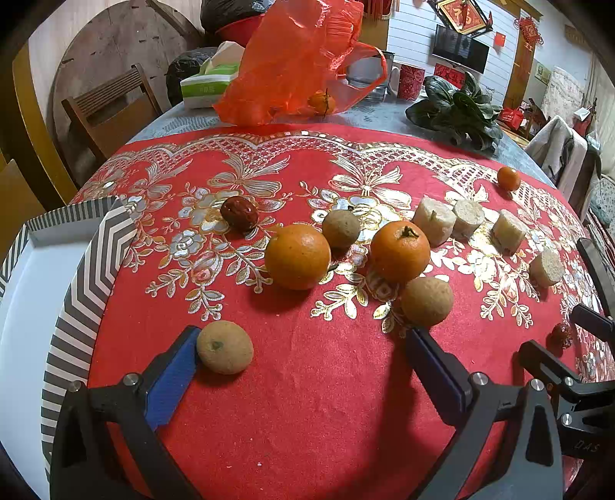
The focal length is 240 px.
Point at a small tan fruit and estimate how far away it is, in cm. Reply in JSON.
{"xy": [340, 226], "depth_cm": 13.4}
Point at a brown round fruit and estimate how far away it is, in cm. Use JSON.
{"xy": [225, 348], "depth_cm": 9.0}
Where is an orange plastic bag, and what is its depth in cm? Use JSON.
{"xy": [287, 73], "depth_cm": 20.8}
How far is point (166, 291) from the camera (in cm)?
12.8
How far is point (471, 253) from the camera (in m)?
0.15
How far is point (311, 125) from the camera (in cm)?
26.1
